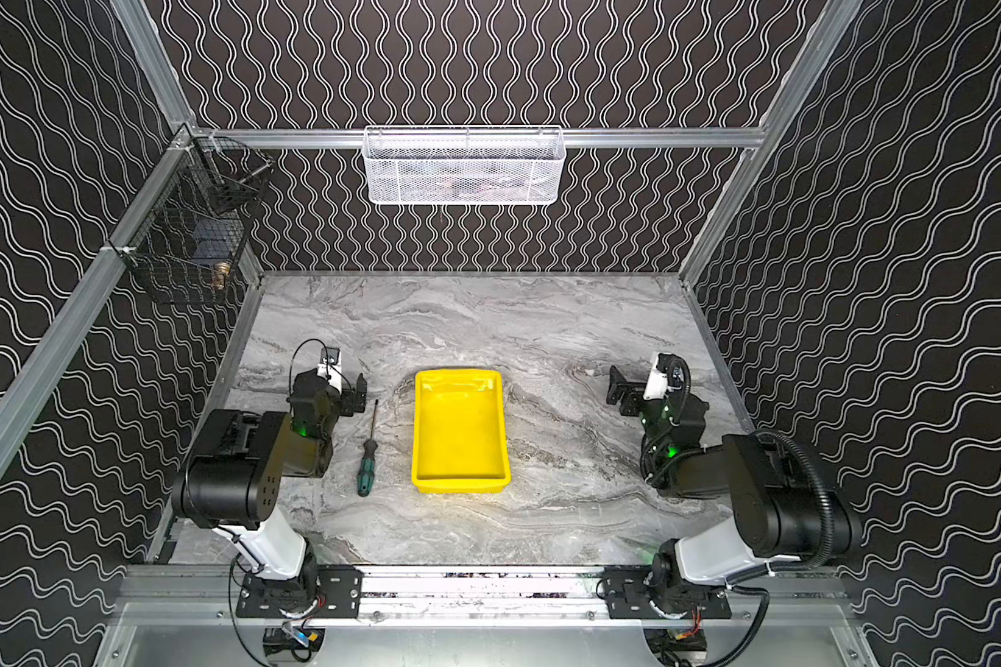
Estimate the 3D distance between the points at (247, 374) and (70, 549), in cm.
44.2
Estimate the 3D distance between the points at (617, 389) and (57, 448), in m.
0.893
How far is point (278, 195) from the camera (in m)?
1.085
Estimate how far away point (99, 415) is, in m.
0.702
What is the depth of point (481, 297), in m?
1.182
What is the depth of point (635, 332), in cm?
111.0
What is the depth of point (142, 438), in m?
0.818
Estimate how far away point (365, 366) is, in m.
1.050
